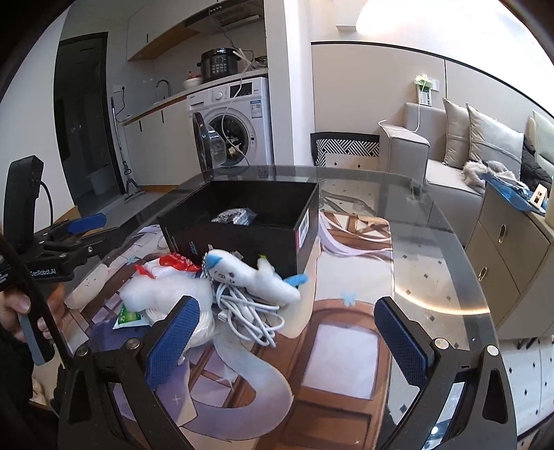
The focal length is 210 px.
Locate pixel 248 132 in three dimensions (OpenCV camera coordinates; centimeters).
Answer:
(-23.5, -64.8, 115.5)

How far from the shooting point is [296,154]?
1.228 meters

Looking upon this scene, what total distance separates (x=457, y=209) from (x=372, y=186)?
0.653m

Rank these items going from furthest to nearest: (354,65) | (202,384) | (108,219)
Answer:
(108,219) → (354,65) → (202,384)

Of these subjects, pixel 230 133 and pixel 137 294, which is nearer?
pixel 137 294

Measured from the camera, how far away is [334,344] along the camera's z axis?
0.539ft

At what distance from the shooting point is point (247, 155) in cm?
124.1

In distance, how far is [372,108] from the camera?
1271mm

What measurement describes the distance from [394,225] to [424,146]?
655 mm

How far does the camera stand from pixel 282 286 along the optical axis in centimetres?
17.9

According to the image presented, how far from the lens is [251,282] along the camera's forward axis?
0.177 m

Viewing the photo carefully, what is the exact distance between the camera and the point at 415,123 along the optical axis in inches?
43.50

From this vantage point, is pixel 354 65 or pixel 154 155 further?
pixel 154 155

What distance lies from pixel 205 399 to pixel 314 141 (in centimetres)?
168.8

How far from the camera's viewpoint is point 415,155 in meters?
0.729

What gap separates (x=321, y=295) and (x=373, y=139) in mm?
1572

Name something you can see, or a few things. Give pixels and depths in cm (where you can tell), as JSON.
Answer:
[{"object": "black box", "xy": [242, 225]}, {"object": "plush toy", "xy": [249, 275], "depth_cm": 17.8}, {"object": "white cable", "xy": [249, 306]}]

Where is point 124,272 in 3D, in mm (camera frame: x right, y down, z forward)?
(-251, 51, 255)
